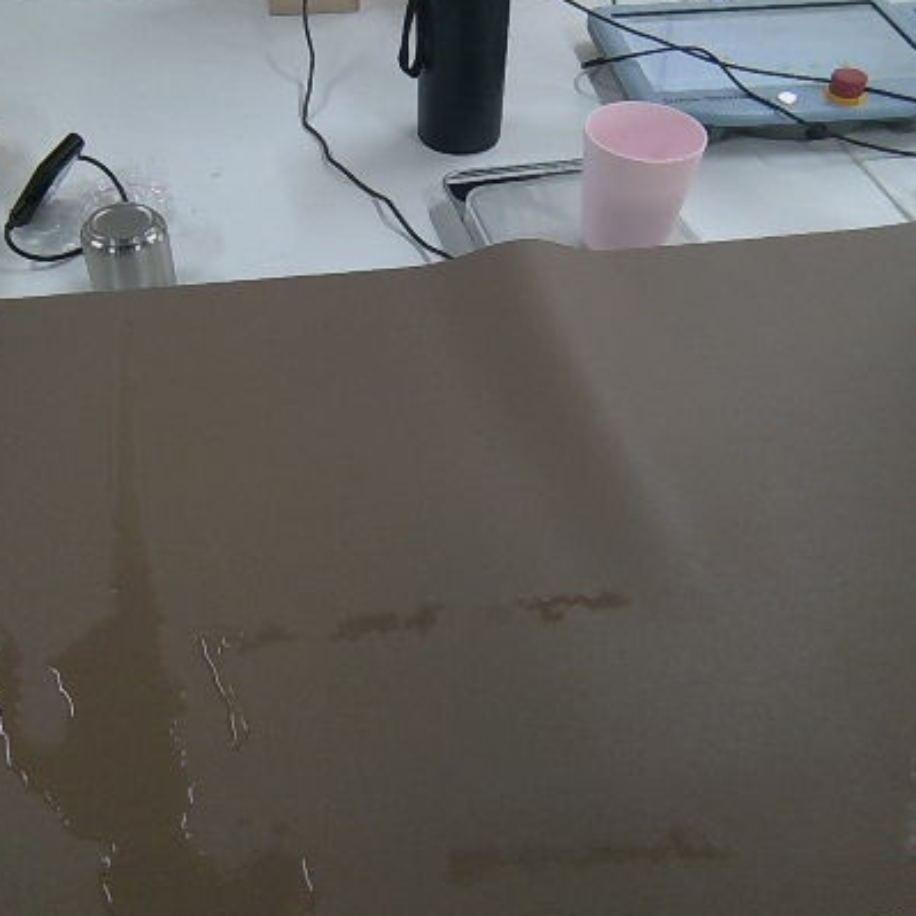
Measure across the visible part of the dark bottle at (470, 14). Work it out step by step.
Physical size ≈ 7.6 cm
Opposite edges: (411, 10), (509, 17)
Apparent size = sqrt((509 - 411)^2 + (17 - 10)^2) = 98 px
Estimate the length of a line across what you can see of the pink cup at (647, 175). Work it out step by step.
Physical size ≈ 6.7 cm
Opposite edges: (584, 175), (694, 175)
Apparent size = 694 - 584 = 110 px
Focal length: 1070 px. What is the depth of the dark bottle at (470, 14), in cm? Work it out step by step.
Depth = focal length * physical size / apparent size = 1070 * 7.6 / 98 = 83.0 cm
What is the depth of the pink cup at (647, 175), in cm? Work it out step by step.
Depth = focal length * physical size / apparent size = 1070 * 6.7 / 110 = 65.2 cm
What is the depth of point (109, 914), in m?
0.33
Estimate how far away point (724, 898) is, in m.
0.34
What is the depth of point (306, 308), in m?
0.56
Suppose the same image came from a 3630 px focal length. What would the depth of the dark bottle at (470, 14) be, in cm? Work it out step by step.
Depth = focal length * physical size / apparent size = 3630 * 7.6 / 98 = 281.5 cm
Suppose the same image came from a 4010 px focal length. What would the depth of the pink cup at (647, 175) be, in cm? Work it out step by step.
Depth = focal length * physical size / apparent size = 4010 * 6.7 / 110 = 244.2 cm
